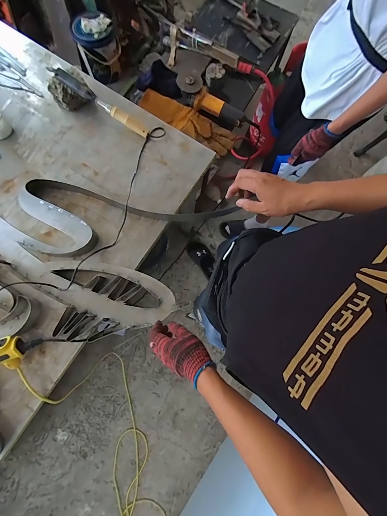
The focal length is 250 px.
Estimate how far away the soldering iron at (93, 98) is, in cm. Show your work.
Opposite edges: (48, 67), (147, 134)
True span across the line of sight ≈ 36.1 cm
Span in the image = √((147 - 48)² + (134 - 67)²) = 120 px
Depth = focal length × true span / span in the image = 250 × 36.1 / 120 = 75.2 cm
